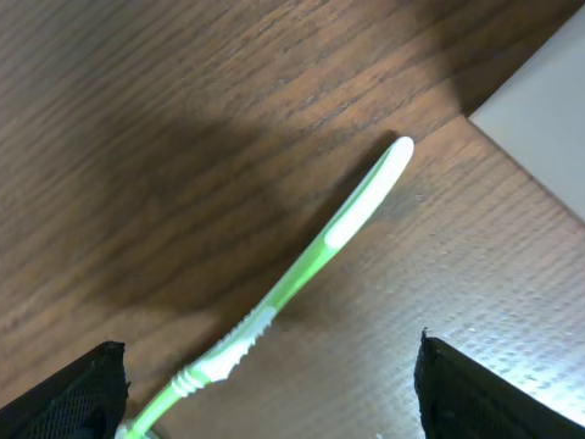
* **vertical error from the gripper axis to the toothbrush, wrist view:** 4.9 cm down
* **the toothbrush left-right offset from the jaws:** 2.0 cm left
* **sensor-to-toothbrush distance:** 15.5 cm
